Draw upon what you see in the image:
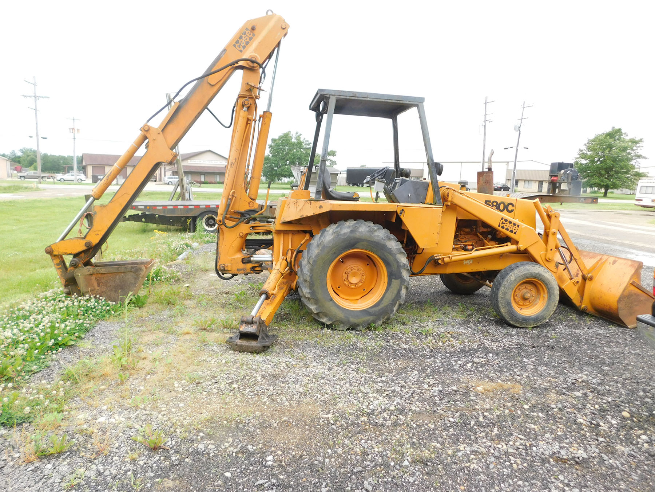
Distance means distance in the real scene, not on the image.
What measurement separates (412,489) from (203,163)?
7094 centimetres

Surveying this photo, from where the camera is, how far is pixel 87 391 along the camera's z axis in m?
3.20

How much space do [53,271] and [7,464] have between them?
214 inches

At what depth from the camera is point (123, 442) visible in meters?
2.64

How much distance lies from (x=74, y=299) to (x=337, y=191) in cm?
353

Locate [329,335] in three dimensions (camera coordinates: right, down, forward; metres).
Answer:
(0.02, 0.98, 4.48)

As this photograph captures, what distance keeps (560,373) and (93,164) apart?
79.5 meters

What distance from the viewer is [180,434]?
2.72m

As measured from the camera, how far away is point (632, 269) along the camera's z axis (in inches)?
196

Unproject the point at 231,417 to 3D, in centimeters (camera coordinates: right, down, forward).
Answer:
(-69, 123, 294)

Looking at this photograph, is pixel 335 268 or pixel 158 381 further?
pixel 335 268

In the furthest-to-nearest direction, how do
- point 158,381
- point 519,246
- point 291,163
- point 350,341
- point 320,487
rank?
point 291,163 > point 519,246 > point 350,341 > point 158,381 > point 320,487

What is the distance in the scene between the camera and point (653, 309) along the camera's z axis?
3.11 m

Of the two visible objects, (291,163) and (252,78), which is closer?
(252,78)

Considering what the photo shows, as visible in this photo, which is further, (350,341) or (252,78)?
(252,78)

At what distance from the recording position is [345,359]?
394cm

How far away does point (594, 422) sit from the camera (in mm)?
3016

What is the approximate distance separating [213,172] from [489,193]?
61.9 meters

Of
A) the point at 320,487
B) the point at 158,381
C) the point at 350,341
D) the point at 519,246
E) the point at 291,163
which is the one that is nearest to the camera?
the point at 320,487

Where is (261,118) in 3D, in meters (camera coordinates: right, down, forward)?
(-0.88, -1.71, 5.48)

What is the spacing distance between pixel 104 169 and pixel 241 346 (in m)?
78.3

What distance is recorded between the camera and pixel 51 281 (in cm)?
626

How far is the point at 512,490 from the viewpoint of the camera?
7.72ft
